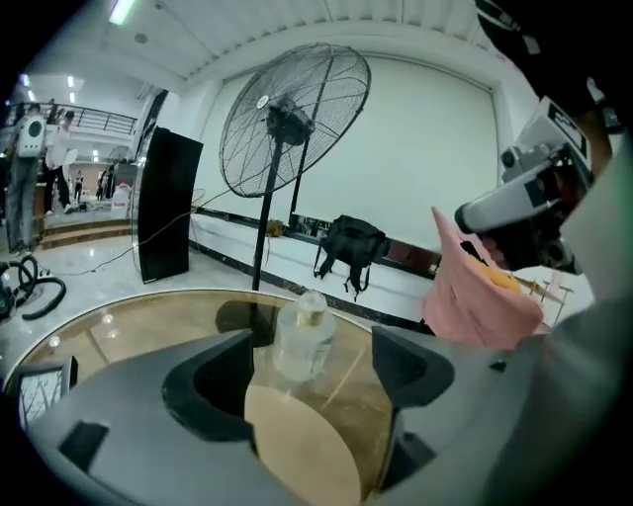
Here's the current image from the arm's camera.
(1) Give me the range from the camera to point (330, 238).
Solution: Roughly 1.103 metres from the viewpoint.
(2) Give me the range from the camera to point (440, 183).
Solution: Roughly 0.961 metres from the viewpoint.
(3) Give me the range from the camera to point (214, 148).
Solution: Roughly 1.533 metres from the viewpoint.
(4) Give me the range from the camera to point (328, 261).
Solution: Roughly 1.087 metres from the viewpoint.
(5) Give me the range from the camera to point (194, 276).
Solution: Roughly 1.086 metres from the viewpoint.
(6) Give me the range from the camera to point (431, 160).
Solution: Roughly 0.945 metres from the viewpoint.
